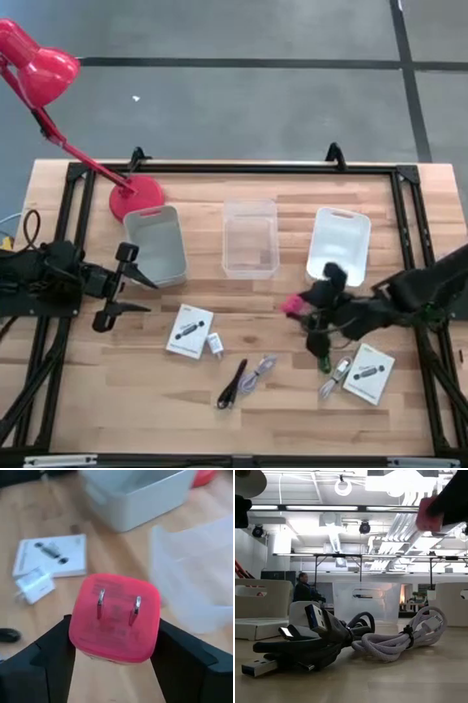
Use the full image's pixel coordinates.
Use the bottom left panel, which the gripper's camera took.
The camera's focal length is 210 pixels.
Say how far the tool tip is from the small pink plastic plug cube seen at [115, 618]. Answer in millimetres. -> Roughly 30 millimetres.
